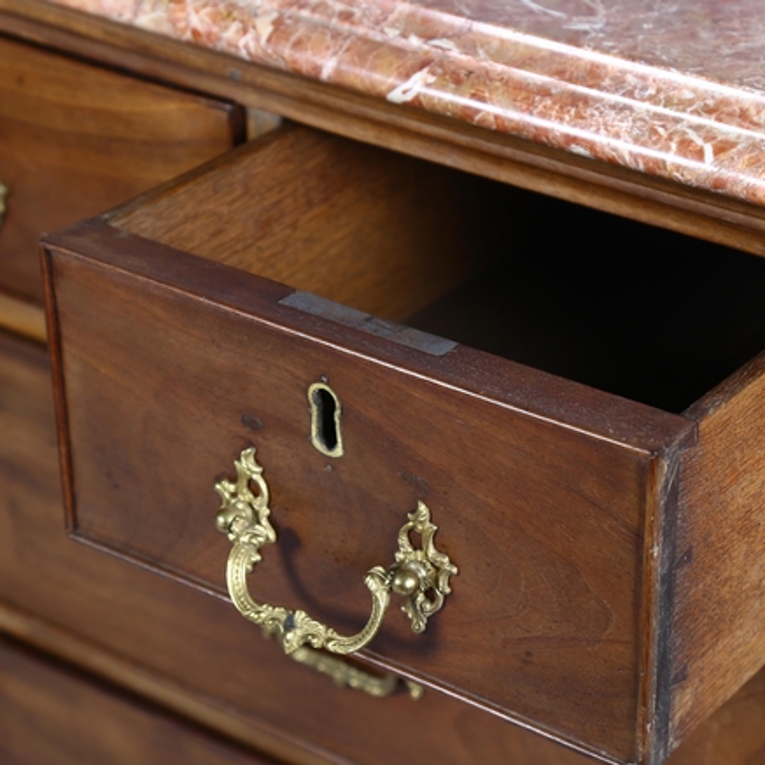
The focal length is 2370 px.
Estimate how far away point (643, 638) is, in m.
1.01
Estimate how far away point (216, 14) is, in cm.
119.9
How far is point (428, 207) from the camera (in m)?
1.34
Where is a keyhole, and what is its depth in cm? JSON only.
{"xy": [324, 421], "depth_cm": 107.3}
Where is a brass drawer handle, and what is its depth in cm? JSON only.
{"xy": [378, 580], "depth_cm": 106.4}
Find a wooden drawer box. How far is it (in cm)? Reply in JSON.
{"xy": [496, 445], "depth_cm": 101.0}
